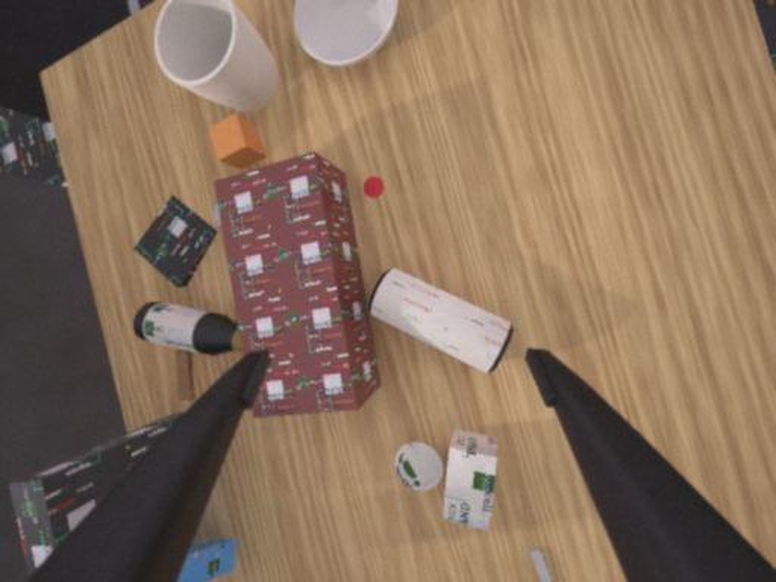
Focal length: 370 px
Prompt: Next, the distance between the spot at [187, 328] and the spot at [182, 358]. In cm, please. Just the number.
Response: 7.9

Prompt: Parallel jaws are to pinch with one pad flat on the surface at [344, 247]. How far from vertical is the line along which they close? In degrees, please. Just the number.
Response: 90

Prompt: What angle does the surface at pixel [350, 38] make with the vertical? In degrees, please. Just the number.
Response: 90

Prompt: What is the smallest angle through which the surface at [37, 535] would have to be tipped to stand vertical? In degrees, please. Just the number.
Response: 90

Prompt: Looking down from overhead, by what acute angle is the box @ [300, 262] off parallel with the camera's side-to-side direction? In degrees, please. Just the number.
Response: 80

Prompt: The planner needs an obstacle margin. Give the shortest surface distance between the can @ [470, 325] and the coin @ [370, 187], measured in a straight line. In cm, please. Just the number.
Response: 8.5

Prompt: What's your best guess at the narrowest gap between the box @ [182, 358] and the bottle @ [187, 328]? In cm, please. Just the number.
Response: 1.4

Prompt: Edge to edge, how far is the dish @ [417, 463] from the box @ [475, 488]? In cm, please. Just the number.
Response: 0.6

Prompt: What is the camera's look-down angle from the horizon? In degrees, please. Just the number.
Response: 74

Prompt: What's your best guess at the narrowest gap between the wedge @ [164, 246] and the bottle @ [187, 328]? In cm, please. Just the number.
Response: 2.1

